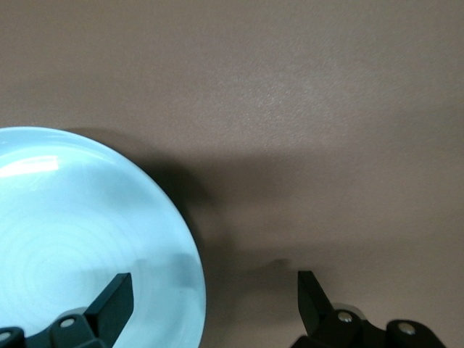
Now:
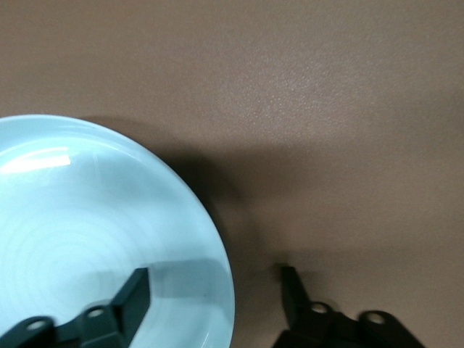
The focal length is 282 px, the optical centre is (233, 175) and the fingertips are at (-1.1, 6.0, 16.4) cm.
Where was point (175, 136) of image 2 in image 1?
[154, 147]
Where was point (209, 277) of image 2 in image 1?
[185, 274]
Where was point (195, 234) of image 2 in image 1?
[172, 236]
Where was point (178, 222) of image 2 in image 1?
[157, 225]
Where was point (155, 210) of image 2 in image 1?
[136, 214]
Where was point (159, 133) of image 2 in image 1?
[140, 144]
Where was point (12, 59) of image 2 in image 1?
[5, 74]
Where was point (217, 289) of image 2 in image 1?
[192, 284]
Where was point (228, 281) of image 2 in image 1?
[200, 278]
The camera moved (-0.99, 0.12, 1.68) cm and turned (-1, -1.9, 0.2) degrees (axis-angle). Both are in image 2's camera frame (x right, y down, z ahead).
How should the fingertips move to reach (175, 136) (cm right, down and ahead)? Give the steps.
Same point in image 1: (154, 147)
Lens distortion: small
Corrected for the turn = (154, 147) rotated by (1, 1.9, -0.2) degrees = (164, 143)
Shift in x = 164 - 175 = -11 px
Pixels from centre = 164 - 233 = -69 px
Depth = (focal length * move right - pixels from centre * move ahead) / shift = (282 * (-0.99) - (-69) * 1.68) / (-11) = (-279.18 - (-115.92)) / (-11) = -163.26 / (-11) = 14.8 cm
Right of the camera = (x - centre x) * depth / focal length = (175 - 233) * 14.8 / 282 = -3.0 cm
Down from the camera = (y - centre y) * depth / focal length = (136 - 175) * 14.8 / 282 = -2.0 cm
From the fingertips = (right, down, depth) - fingertips = (-3.0, -2.0, 14.8) - (-1.1, 6.0, 16.4) = (-1.9, -8.0, -1.6) cm
Between the fingers? no
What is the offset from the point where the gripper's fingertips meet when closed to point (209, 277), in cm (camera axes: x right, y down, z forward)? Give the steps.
Same point in image 1: (185, 274)
Lens distortion: small
Corrected for the turn = (185, 274) rotated by (1, 1.9, -0.2) degrees = (195, 268)
Shift in x = 195 - 209 = -14 px
Pixels from centre = 195 - 233 = -38 px
Depth = (focal length * move right - pixels from centre * move ahead) / shift = (282 * (-0.99) - (-38) * 1.68) / (-14) = (-279.18 - (-63.84)) / (-14) = -215.34 / (-14) = 15.4 cm
Right of the camera = (x - centre x) * depth / focal length = (209 - 233) * 15.4 / 282 = -1.3 cm
Down from the camera = (y - centre y) * depth / focal length = (277 - 175) * 15.4 / 282 = 5.6 cm
From the fingertips = (right, down, depth) - fingertips = (-1.3, 5.6, 15.4) - (-1.1, 6.0, 16.4) = (-0.2, -0.4, -1.0) cm
Between the fingers? yes
